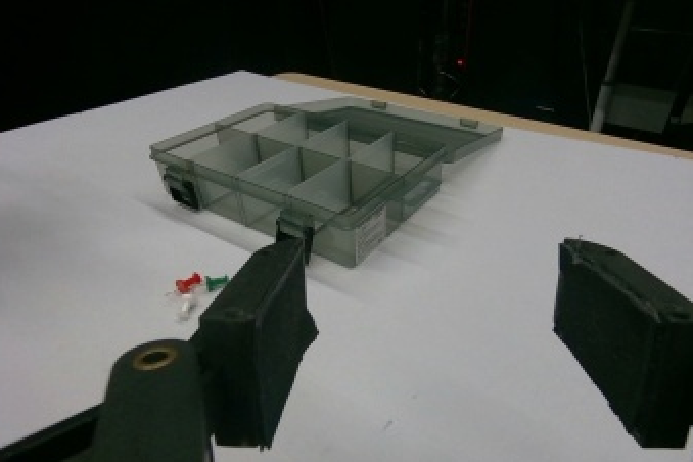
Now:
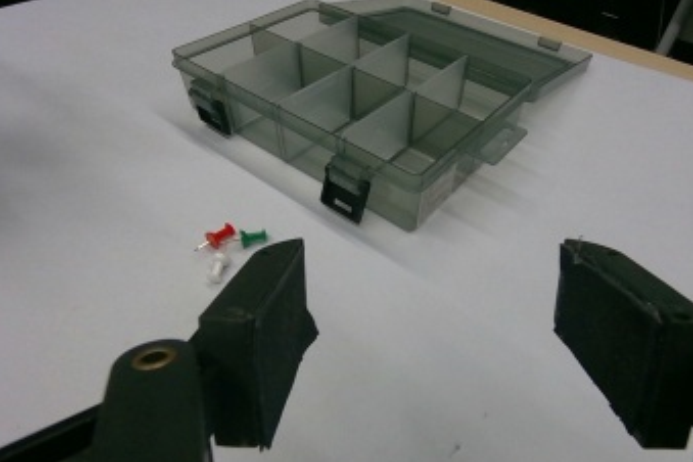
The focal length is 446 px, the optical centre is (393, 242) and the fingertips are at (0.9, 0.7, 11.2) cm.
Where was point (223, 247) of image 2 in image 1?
[191, 291]
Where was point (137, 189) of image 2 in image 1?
[117, 255]
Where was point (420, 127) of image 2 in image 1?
[358, 190]
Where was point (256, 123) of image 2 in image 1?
[221, 200]
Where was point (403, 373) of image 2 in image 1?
[345, 372]
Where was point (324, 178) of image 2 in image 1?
[276, 231]
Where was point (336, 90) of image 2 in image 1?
[287, 166]
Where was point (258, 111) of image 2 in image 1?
[221, 184]
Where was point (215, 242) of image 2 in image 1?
[184, 287]
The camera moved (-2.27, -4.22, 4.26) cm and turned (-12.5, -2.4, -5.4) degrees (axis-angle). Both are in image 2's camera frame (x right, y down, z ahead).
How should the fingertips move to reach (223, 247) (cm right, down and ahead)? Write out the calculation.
Match in image 1: (191, 291)
Lens distortion: small
Corrected for the turn = (191, 291) rotated by (12.5, 2.4, 5.4) degrees = (213, 175)
Disparity in y = 175 - 247 = -72 px
Pixels from centre = 175 - 242 = -67 px
Depth = (focal length * move down - pixels from centre * move ahead) / disparity = (446 * (-4.22) - (-67) * 4.26) / (-72) = (-1882.12 - (-285.42)) / (-72) = -1596.7 / (-72) = 22.2 cm
Right of the camera = (x - centre x) * depth / focal length = (223 - 393) * 22.2 / 446 = -8.5 cm
Down from the camera = (y - centre y) * depth / focal length = (247 - 242) * 22.2 / 446 = 0.2 cm
From the fingertips = (right, down, depth) - fingertips = (-8.5, 0.2, 22.2) - (0.9, 0.7, 11.2) = (-9.4, -0.5, 11.0) cm
Between the fingers? no
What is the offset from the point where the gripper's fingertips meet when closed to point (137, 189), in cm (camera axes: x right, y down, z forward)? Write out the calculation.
Match in image 1: (117, 255)
Lens distortion: small
Corrected for the turn = (117, 255) rotated by (12.5, 2.4, 5.4) degrees = (141, 132)
Disparity in y = 132 - 189 = -57 px
Pixels from centre = 132 - 242 = -110 px
Depth = (focal length * move down - pixels from centre * move ahead) / disparity = (446 * (-4.22) - (-110) * 4.26) / (-57) = (-1882.12 - (-468.6)) / (-57) = -1413.52 / (-57) = 24.8 cm
Right of the camera = (x - centre x) * depth / focal length = (137 - 393) * 24.8 / 446 = -14.2 cm
Down from the camera = (y - centre y) * depth / focal length = (189 - 242) * 24.8 / 446 = -2.9 cm
From the fingertips = (right, down, depth) - fingertips = (-14.2, -2.9, 24.8) - (0.9, 0.7, 11.2) = (-15.1, -3.6, 13.6) cm
Between the fingers? no
